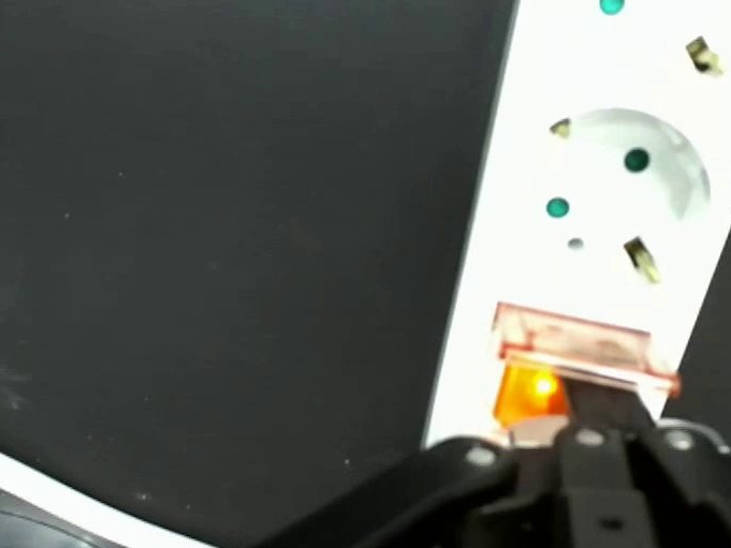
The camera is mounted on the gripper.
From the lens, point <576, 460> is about 11.7cm away.
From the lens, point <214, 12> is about 18.8cm away.
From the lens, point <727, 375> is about 19.9cm away.
